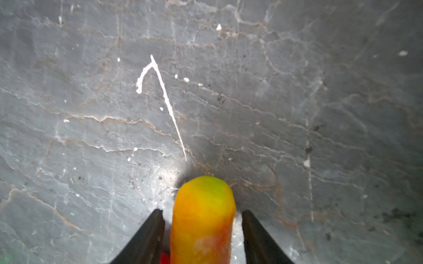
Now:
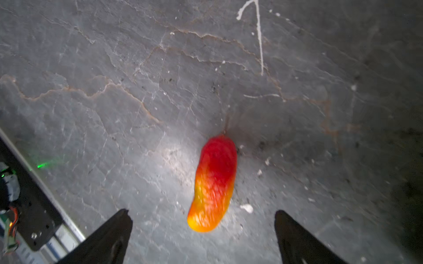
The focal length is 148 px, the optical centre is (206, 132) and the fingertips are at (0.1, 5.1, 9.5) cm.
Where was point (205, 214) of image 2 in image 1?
out of view
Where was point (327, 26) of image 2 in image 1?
[253, 87]
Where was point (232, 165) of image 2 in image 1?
out of view
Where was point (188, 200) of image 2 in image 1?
out of view
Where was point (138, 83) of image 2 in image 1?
[44, 185]
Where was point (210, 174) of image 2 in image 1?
out of view
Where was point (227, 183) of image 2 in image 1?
out of view
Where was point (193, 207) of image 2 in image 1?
out of view
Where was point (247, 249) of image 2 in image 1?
out of view
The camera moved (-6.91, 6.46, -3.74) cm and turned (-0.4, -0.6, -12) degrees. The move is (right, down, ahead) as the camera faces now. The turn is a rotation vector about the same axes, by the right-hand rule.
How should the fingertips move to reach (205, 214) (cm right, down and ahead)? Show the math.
Same point in image 1: out of view, so can't triangulate
Depth ≈ 12.7 cm
Right of the camera ≈ -0.1 cm
Down from the camera ≈ 6.6 cm
Offset = (right, down, depth) - fingertips = (-0.1, 6.6, 12.7) - (0.1, 5.1, 9.5) = (-0.2, 1.5, 3.2) cm
Between the fingers? no
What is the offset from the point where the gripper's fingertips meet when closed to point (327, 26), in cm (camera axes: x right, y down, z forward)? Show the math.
Same point in image 1: (253, 87)
Lens distortion: small
Corrected for the turn = (253, 87) rotated by (0.4, 0.6, 12) degrees = (263, 97)
Shift in y = 97 - 26 = 71 px
Pixels from centre = 97 - 132 = -35 px
Depth = (focal length · move down - pixels from centre · move ahead) / shift = (148 · 6.46 - (-35) · (-3.74)) / 71 = (956.08 - 130.9) / 71 = 825.18 / 71 = 11.6 cm
Right of the camera ≈ 9.5 cm
Down from the camera ≈ -7.7 cm
Offset = (right, down, depth) - fingertips = (9.5, -7.7, 11.6) - (0.1, 5.1, 9.5) = (9.4, -12.8, 2.1) cm
Between the fingers? no
